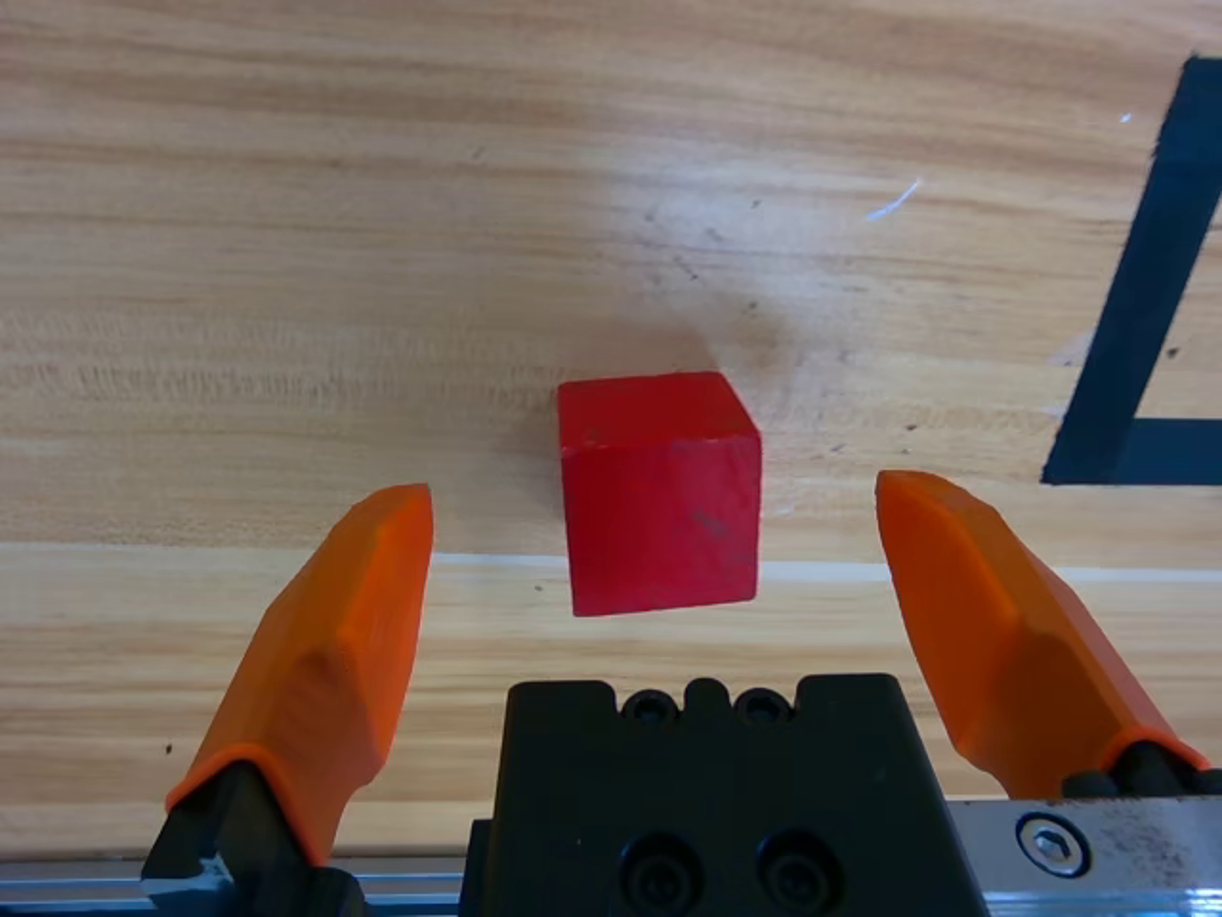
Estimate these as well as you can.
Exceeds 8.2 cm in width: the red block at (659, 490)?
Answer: No.
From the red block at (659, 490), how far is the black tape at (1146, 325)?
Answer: 13.7 cm.
